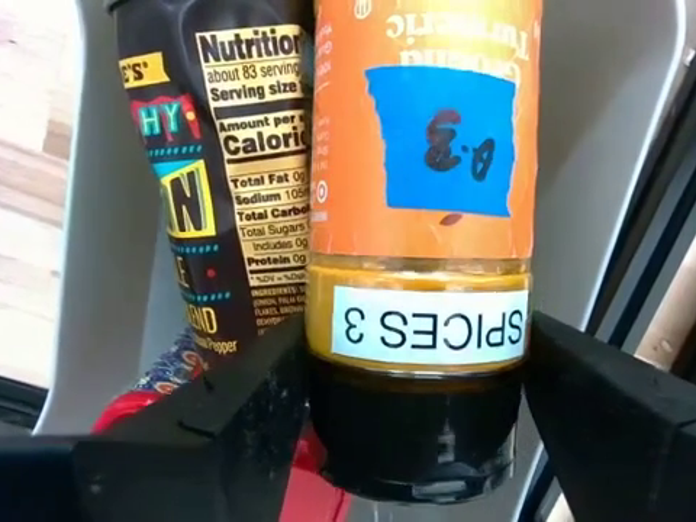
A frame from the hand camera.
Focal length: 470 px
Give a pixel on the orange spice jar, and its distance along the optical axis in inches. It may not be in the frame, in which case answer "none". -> x=422, y=173, 3 inches
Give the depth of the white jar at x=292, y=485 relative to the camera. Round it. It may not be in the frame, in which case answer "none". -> none
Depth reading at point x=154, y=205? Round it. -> Point x=154, y=205 is at a depth of 7 inches.
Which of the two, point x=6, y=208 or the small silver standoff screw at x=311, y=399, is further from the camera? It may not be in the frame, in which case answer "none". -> none
